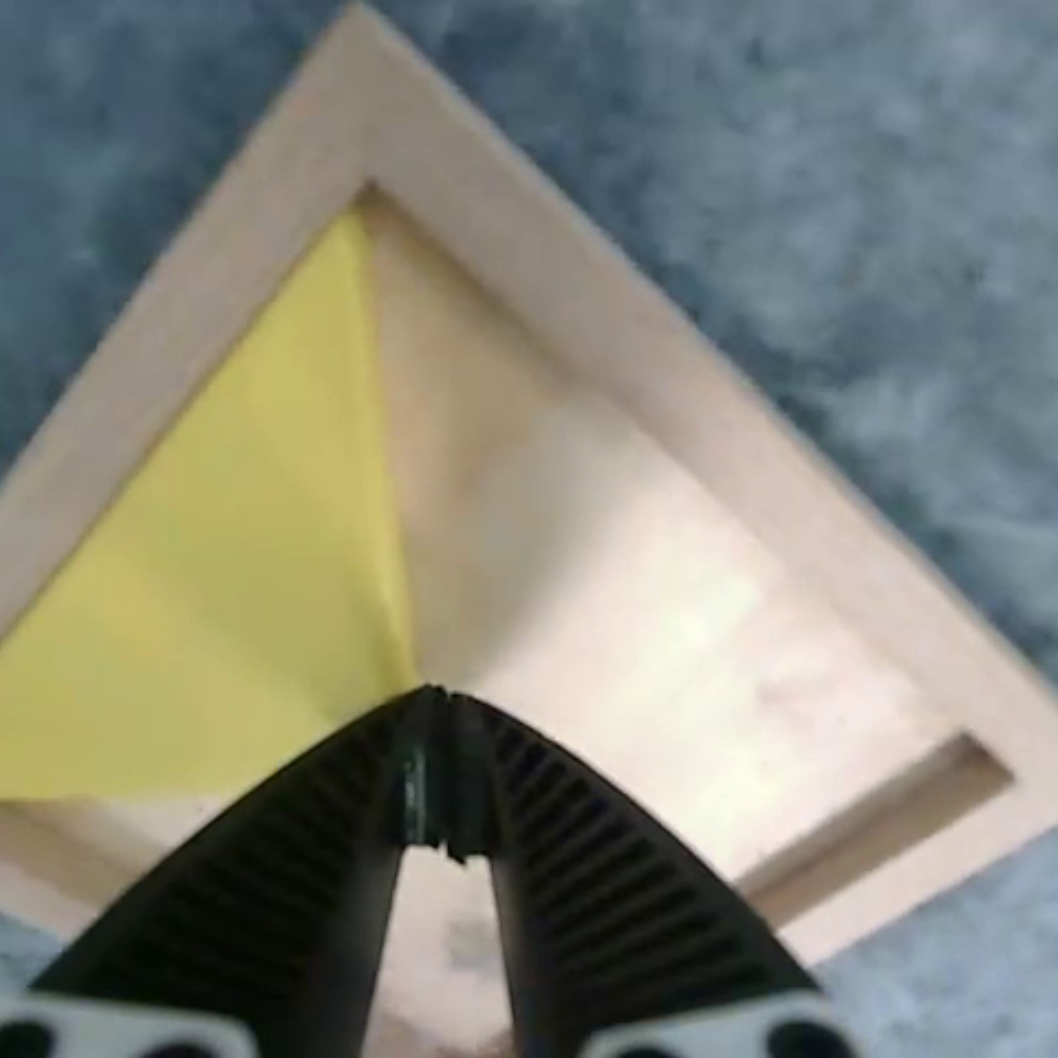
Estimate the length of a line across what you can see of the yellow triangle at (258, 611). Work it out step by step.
Real size ~ 3.7 cm
Opposite edges: (117, 501), (374, 703)
Size in the image = sqrt((374 - 117)**2 + (703 - 501)**2) = 327 px
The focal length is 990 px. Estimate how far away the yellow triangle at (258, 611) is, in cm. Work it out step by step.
Distance from the camera = focal length * real size / size in the image = 990 * 3.7 / 327 = 11.2 cm
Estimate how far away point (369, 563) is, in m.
0.11
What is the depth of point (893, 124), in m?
0.09
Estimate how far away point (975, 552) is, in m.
0.12
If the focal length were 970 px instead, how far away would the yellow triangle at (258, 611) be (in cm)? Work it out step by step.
Distance from the camera = focal length * real size / size in the image = 970 * 3.7 / 327 = 11.0 cm
